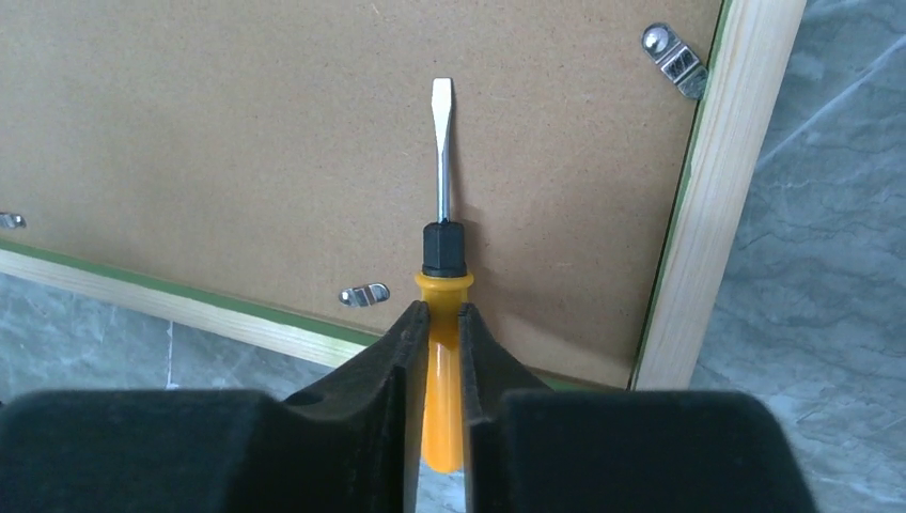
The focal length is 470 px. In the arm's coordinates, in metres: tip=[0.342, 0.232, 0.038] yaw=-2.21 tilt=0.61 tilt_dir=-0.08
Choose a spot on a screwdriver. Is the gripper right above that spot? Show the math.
Screwdriver: at (440, 160)
Spot straight below the gripper: (463, 289)
Gap right in the image ~ -0.007 m
Gap up in the image ~ 0.046 m
Image right, in the arm's axes = (cos(yaw), sin(yaw)) = (cos(-2.21), sin(-2.21)) = (-0.597, -0.803)
Image up, in the arm's axes = (-sin(yaw), cos(yaw)) = (0.803, -0.597)
Move = gap right * image right + gap up * image up = -0.007 * (-0.597, -0.803) + 0.046 * (0.803, -0.597) = (0.041, -0.022) m
Target = tip + move = (0.342, 0.232) + (0.041, -0.022) = (0.383, 0.210) m
Distance to move = sqrt(0.041**2 + (-0.022)**2) = 0.047 m
Lined up (within 0.02 m)? 0.047 >= 0.02, so no
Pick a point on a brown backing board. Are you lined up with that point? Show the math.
Brown backing board: at (235, 119)
Spot straight below the gripper: (463, 289)
Gap right in the image ~ -0.088 m
Gap up in the image ~ 0.057 m
Image right, in the arm's axes = (cos(yaw), sin(yaw)) = (cos(-2.21), sin(-2.21)) = (-0.597, -0.803)
Image up, in the arm's axes = (-sin(yaw), cos(yaw)) = (0.803, -0.597)
Move = gap right * image right + gap up * image up = -0.088 * (-0.597, -0.803) + 0.057 * (0.803, -0.597) = (0.098, 0.037) m
Target = tip + move = (0.342, 0.232) + (0.098, 0.037) = (0.440, 0.269) m
Distance to move = sqrt(0.098**2 + 0.037**2) = 0.105 m
Lined up (within 0.02 m)? 0.105 >= 0.02, so no
